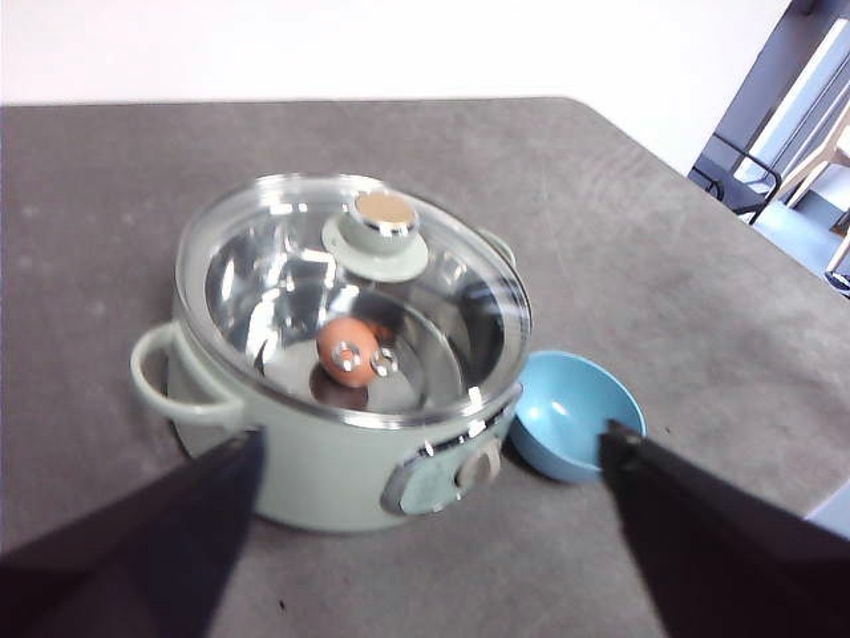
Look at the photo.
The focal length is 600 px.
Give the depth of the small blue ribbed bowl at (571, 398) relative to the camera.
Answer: Roughly 53.4 cm.
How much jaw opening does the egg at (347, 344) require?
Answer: Roughly 4.1 cm.
